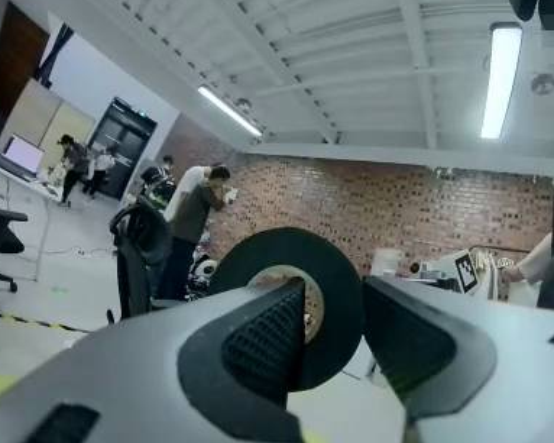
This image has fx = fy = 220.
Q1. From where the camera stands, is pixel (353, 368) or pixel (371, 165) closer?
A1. pixel (353, 368)

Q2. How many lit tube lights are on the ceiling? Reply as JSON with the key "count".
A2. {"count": 2}

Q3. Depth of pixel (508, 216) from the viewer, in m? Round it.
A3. 1.6

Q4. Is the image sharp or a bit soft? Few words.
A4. A bit soft, low detail

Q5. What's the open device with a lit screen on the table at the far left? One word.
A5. Laptop

